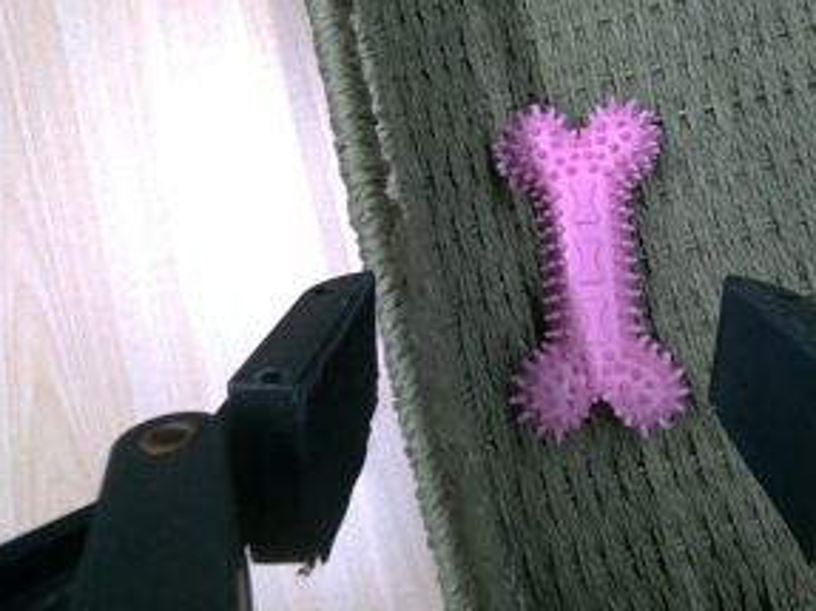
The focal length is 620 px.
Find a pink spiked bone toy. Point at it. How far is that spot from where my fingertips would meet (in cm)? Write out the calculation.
Where the fingertips would meet: pixel (533, 317), depth ≈ 11.2 cm
Pink spiked bone toy: pixel (575, 169), depth ≈ 21.2 cm
Forward = object depth − fingertip depth = 21.2 − 11.2 = 10.0 cm
Right of the fingertips ≈ 2.3 cm
Down from the fingertips ≈ -4.4 cm
Total distance = √(forward² + right² + down²) = √(10.0² + 2.3² + (-4.4)²) = 11.2 cm
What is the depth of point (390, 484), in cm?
23.6
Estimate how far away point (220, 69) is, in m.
0.262
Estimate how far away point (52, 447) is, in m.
0.249
